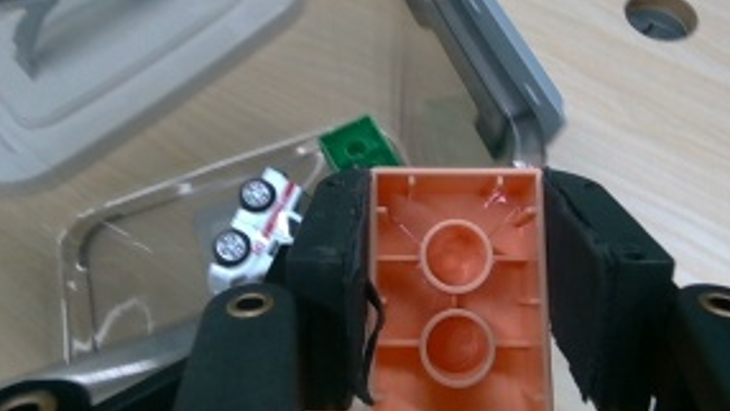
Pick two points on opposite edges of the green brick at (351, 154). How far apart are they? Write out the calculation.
Actual size ≈ 3.4 cm
Edge pixels: (329, 165), (386, 137)
Size in the image = √((386 - 329)² + (165 - 137)²) = 64 px
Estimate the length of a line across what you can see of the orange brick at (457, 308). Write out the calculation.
Actual size ≈ 2.7 cm
Edge pixels: (381, 308), (544, 308)
Size in the image = 544 - 381 = 163 px
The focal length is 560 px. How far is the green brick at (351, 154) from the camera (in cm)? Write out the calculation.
Depth = focal length · actual size / size in the image = 560 · 3.4 / 64 = 29.8 cm
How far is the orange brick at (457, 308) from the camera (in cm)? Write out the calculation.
Depth = focal length · actual size / size in the image = 560 · 2.7 / 163 = 9.3 cm
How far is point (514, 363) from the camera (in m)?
0.09
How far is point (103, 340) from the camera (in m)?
0.28
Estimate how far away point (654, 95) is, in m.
0.35
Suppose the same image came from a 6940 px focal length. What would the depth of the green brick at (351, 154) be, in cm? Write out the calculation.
Depth = focal length · actual size / size in the image = 6940 · 3.4 / 64 = 368.7 cm
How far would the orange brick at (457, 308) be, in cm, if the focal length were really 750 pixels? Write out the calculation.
Depth = focal length · actual size / size in the image = 750 · 2.7 / 163 = 12.4 cm
